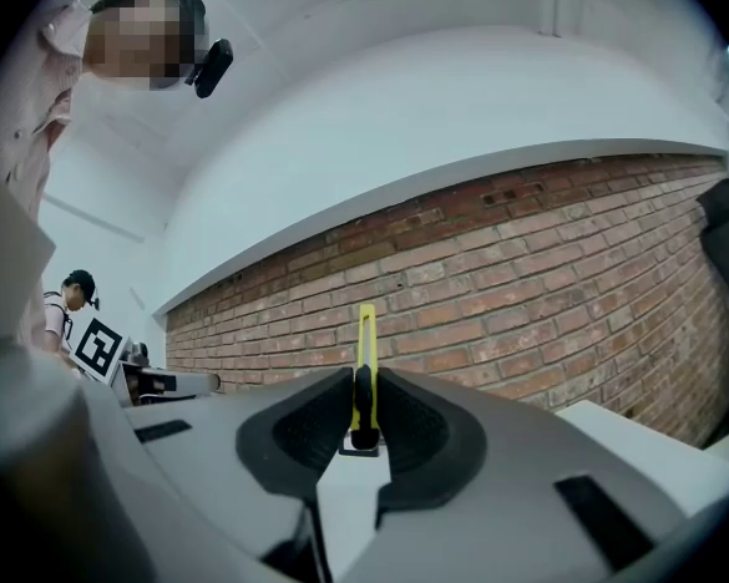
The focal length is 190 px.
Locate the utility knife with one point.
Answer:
[365,344]

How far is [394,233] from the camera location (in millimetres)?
563

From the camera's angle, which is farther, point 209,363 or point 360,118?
point 209,363

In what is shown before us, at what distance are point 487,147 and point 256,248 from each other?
0.804 m

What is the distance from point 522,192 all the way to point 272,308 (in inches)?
38.14

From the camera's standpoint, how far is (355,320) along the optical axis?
0.556 meters

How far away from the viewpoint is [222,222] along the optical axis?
74.5 centimetres

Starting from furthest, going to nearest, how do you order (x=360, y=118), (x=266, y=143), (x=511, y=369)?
(x=266, y=143) > (x=360, y=118) > (x=511, y=369)

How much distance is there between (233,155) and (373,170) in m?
1.195

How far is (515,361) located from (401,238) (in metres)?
0.461

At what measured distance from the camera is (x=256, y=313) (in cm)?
72.7

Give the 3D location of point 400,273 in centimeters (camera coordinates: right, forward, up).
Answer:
(10.5, 53.2, 5.2)

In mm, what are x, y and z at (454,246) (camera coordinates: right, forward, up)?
(253, 486, 127)

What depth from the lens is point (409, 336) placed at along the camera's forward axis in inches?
19.16

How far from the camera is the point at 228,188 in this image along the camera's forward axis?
817 mm

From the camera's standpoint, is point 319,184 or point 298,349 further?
point 298,349

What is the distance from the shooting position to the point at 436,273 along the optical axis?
19.38 inches

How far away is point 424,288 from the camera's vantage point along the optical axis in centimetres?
49.8
